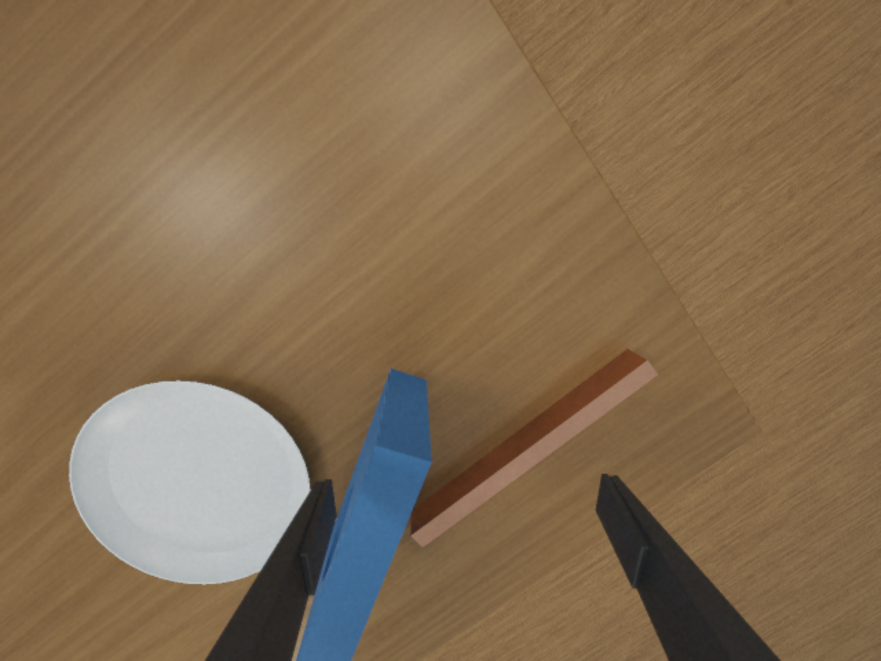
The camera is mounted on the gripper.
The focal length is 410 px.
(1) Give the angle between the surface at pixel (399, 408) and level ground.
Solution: 90 degrees
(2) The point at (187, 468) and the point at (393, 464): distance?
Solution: 17 centimetres
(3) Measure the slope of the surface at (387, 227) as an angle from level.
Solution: 0 degrees
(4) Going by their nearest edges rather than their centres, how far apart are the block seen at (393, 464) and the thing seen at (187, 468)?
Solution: 2 centimetres
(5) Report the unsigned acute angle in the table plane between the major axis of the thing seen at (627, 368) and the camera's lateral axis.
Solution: 39 degrees
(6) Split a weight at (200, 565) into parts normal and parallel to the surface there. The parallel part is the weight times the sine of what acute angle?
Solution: 35 degrees
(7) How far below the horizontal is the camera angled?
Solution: 76 degrees
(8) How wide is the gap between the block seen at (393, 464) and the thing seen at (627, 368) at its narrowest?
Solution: 2 centimetres
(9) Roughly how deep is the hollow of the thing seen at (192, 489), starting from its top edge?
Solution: 1 centimetre
